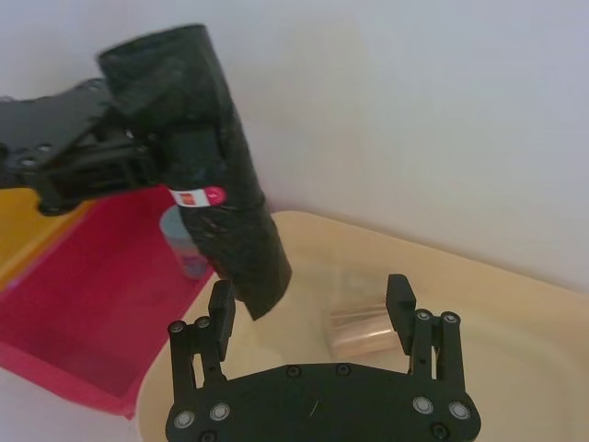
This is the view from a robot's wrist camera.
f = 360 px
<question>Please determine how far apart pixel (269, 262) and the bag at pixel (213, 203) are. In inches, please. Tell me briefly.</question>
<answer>Taking depth into account, pixel (269, 262) and the bag at pixel (213, 203) are 2.1 inches apart.</answer>
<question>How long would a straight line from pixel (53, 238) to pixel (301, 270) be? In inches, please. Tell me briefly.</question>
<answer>The distance separating pixel (53, 238) and pixel (301, 270) is roughly 10.5 inches.</answer>
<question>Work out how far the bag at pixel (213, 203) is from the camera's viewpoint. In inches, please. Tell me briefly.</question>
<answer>Looking through the camera, the bag at pixel (213, 203) is about 6.8 inches away.</answer>
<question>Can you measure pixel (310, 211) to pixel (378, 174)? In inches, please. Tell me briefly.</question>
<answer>The distance from pixel (310, 211) to pixel (378, 174) is 4.0 inches.</answer>
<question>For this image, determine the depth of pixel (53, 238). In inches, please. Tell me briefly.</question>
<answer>The camera sees pixel (53, 238) at a depth of 14.8 inches.</answer>
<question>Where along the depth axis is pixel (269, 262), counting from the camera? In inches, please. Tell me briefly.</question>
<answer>In camera coordinates, pixel (269, 262) has a depth of 8.1 inches.</answer>
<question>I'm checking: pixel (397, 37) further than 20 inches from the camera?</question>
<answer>No.</answer>
